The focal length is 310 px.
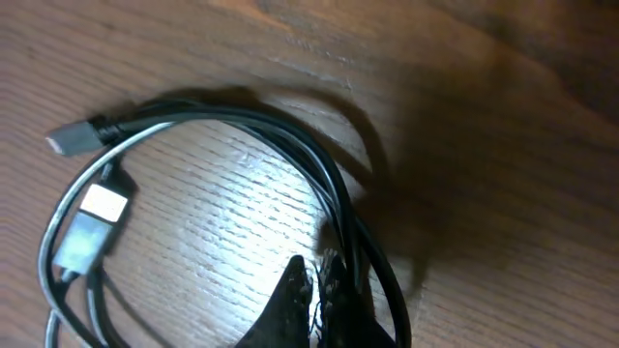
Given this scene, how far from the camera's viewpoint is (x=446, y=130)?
86mm

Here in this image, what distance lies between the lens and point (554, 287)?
88 millimetres

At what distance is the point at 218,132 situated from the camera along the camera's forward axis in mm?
104

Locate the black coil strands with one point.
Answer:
(242, 116)

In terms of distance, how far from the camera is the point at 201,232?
0.380 feet

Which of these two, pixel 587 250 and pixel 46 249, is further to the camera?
pixel 46 249

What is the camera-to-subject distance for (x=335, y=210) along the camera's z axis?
9.5 cm

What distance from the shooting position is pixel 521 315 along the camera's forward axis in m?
0.09

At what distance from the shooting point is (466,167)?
87 mm

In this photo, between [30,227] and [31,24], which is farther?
[30,227]

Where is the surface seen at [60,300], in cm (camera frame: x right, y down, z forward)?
(-10.5, 5.5, 13.3)

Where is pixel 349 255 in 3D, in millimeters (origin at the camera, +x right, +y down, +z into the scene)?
(13, 25, 94)

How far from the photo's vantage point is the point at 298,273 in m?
0.08

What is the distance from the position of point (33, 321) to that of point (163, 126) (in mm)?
137

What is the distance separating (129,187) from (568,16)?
0.472 ft

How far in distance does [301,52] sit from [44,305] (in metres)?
0.17

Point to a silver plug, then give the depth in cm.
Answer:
[72, 140], 10.9 cm

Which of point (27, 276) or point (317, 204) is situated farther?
point (27, 276)

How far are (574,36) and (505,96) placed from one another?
0.02m
